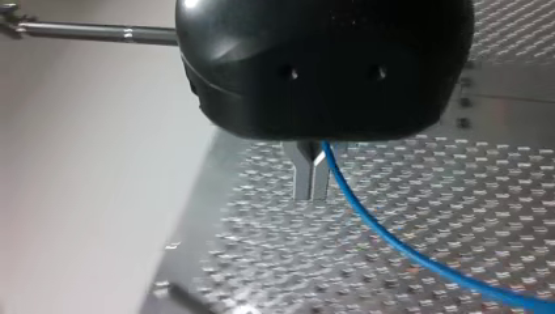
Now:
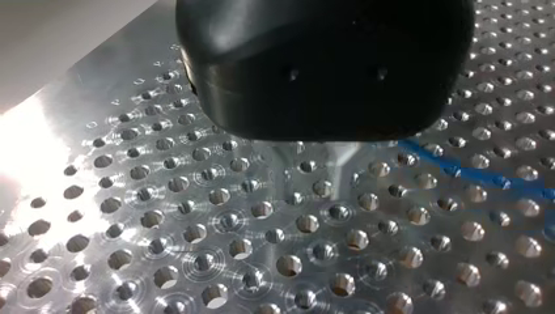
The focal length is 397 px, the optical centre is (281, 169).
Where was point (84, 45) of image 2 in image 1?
[138, 279]
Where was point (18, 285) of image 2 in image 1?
out of view
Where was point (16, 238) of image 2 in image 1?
out of view
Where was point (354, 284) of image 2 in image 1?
out of view
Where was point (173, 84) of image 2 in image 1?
out of view
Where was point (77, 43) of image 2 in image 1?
[133, 278]
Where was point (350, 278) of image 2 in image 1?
out of view
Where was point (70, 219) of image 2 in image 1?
out of view
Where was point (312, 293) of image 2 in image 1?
out of view
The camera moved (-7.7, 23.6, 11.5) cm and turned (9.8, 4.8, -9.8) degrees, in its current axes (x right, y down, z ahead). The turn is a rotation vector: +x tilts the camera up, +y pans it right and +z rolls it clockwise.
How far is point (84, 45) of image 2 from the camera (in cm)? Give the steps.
Same point in image 1: (138, 279)
Lens distortion: small
Corrected for the turn = (138, 279) rotated by (-9.8, -4.8, 9.8) degrees = (64, 330)
Shift in y = 330 - 45 = 285 px
Pixels from centre = 330 - 169 = 161 px
Depth = (focal length · move down - pixels from centre · move ahead) / shift = (397 · 23.6 - 161 · 11.5) / 285 = (9369.2 - 1851.5) / 285 = 7517.7 / 285 = 26.4 cm
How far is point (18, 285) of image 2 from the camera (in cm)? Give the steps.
Same point in image 1: out of view, so can't triangulate
Estimated depth ≈ 14.4 cm
